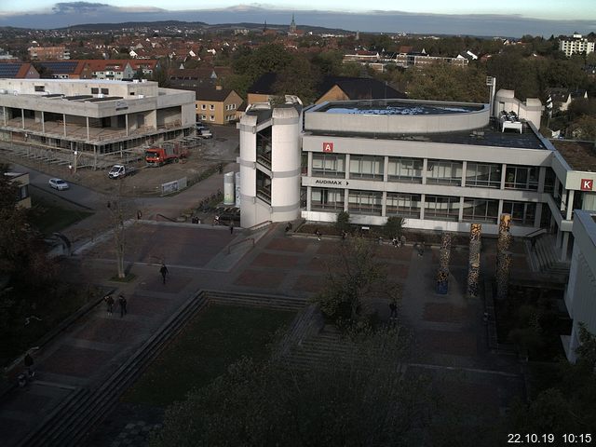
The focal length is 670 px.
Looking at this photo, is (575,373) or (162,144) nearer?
(575,373)

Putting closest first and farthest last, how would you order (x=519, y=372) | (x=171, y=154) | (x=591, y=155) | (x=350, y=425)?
(x=350, y=425), (x=519, y=372), (x=591, y=155), (x=171, y=154)

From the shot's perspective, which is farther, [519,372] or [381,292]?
[381,292]

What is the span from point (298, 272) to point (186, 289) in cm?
604

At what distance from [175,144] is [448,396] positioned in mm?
50886

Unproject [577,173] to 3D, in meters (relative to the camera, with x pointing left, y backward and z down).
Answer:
(-13.87, -33.09, -2.47)

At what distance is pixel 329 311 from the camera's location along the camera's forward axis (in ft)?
89.9

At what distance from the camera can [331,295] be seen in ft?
90.0

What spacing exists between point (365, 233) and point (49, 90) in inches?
2099

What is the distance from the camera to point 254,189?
42.5 metres

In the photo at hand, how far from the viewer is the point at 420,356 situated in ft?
79.6

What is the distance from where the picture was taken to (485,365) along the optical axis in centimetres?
2514

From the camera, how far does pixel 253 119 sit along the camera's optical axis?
41781mm

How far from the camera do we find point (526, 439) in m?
11.9

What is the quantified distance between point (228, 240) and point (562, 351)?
2078 centimetres

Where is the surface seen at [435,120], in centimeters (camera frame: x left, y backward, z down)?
(-937, -4553, -702)

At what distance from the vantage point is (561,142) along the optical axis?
44.4 m

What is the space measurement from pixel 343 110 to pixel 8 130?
42.1 meters

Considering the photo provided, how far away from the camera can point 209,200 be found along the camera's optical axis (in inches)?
1978

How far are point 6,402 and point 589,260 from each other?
1980 cm

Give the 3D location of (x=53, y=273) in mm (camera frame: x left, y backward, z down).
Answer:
(10937, -29875, 2229)

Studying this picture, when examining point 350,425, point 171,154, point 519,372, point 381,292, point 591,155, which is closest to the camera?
point 350,425
